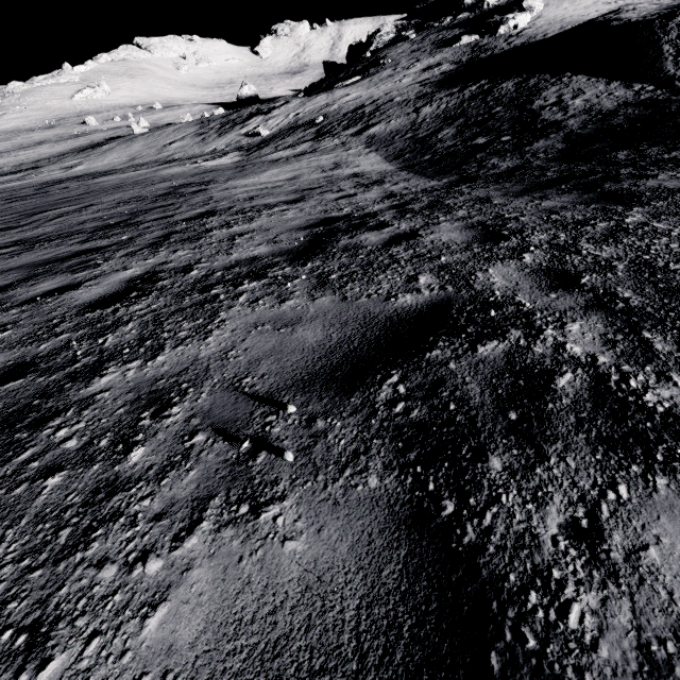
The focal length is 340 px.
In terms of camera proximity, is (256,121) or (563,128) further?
(256,121)

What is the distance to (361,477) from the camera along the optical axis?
133 centimetres

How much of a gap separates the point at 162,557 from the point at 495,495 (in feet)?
3.85

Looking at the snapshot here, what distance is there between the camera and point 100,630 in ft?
3.28

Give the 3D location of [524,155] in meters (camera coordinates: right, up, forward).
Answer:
(4.96, 4.96, 9.16)

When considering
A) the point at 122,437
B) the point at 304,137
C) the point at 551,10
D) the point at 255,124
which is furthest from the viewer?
the point at 551,10

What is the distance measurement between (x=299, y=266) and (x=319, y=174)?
9.43 meters

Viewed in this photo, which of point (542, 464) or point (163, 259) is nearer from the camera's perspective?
point (542, 464)

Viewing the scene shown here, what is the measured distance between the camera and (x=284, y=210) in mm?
6914

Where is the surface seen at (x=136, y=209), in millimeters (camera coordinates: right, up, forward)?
(-5428, 3472, 9070)

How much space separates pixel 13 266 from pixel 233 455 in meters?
6.29

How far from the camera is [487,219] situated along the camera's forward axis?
14.8 ft

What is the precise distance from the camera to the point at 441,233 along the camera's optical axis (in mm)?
4199

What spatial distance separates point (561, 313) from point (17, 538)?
9.63 ft

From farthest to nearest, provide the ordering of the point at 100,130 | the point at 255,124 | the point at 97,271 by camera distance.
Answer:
the point at 100,130
the point at 255,124
the point at 97,271

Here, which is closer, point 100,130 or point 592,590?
point 592,590

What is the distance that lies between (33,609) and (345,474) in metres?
1.08

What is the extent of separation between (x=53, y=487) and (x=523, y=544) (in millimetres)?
1869

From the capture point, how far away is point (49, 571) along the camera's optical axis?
1171 mm

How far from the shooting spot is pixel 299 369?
6.61 ft

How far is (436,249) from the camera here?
3646mm

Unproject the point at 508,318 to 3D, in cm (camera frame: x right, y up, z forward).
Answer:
(110, 14, 221)

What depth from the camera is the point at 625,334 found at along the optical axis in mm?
1907
